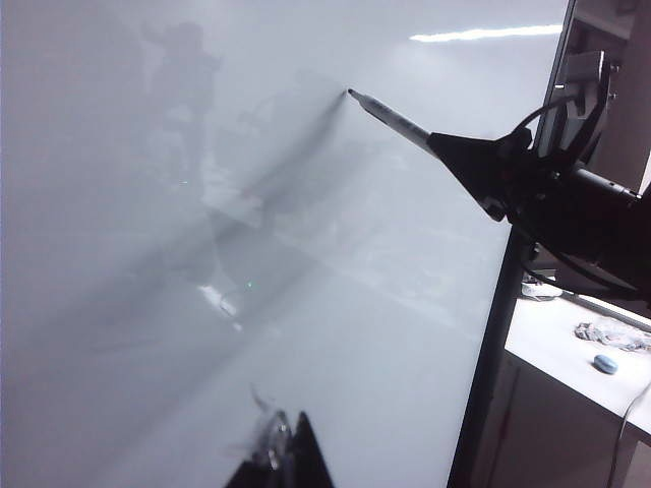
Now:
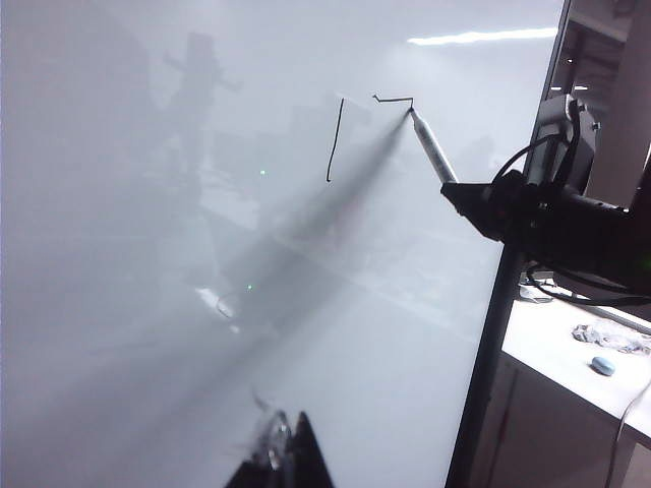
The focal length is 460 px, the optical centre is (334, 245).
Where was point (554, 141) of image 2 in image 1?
moved
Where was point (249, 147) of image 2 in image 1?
[250, 144]
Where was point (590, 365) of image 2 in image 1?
[592, 363]
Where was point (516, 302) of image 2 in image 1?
[518, 301]
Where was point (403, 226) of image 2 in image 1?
[405, 224]
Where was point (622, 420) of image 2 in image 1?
[624, 418]
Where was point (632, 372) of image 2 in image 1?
[634, 370]
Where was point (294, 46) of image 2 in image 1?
[296, 41]
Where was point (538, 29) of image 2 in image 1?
[544, 27]
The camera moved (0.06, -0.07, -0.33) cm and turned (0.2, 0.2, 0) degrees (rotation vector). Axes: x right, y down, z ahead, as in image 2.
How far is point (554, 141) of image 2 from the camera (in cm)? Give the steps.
Match in image 1: it moved, so can't triangulate
Depth by eye ~ 38.6 cm
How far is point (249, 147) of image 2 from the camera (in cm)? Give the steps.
Match in image 1: (250, 144)
Lens distortion: small
With the camera's turn undone = (250, 144) rotated by (-0.2, -0.2, 0) degrees = (248, 146)
Disparity in x = 248 - 249 = -1 px, too small to triangulate
Depth by eye ~ 39.6 cm
